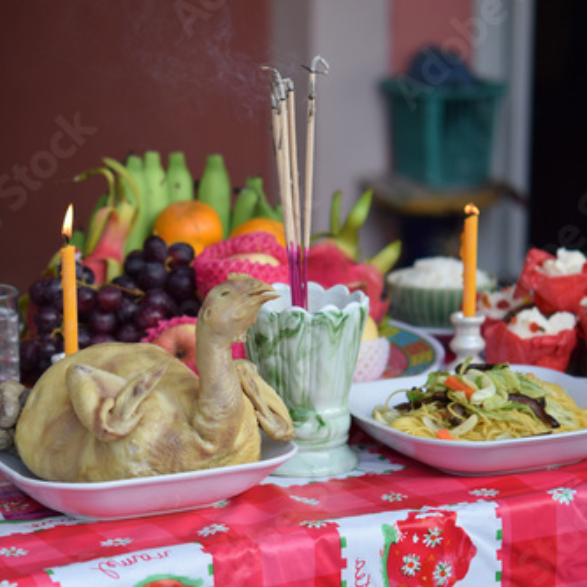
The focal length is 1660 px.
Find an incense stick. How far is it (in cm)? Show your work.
Position in the image: (292, 174)
Edge pixels: (290, 79), (301, 306)
Size in pixels = √((301 - 290)² + (306 - 79)²) = 227 px
Real size ≈ 18.3 cm
Depth = focal length · real size / size in pixels = 1660 · 18.3 / 227 = 133.8 cm
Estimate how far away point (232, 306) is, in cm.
121.3
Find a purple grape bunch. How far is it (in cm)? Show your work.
Position in the image: (113, 303)
Edge pixels: (20, 345), (192, 266)
Size in pixels = √((192 - 20)² + (345 - 266)²) = 189 px
Real size ≈ 17.8 cm
Depth = focal length · real size / size in pixels = 1660 · 17.8 / 189 = 156.3 cm
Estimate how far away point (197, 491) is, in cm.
124.4
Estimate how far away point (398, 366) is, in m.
1.601
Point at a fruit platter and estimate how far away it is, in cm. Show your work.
Position in the image: (185, 260)
Edge pixels: (30, 285), (399, 243)
Size in pixels = √((399 - 30)² + (285 - 243)²) = 371 px
Real size ≈ 36.7 cm
Depth = focal length · real size / size in pixels = 1660 · 36.7 / 371 = 164.2 cm
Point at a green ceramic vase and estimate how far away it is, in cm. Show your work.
Position in the image: (311, 371)
Edge pixels: (310, 283), (320, 475)
Size in pixels = √((320 - 310)² + (475 - 283)²) = 192 px
Real size ≈ 15.4 cm
Depth = focal length · real size / size in pixels = 1660 · 15.4 / 192 = 133.1 cm
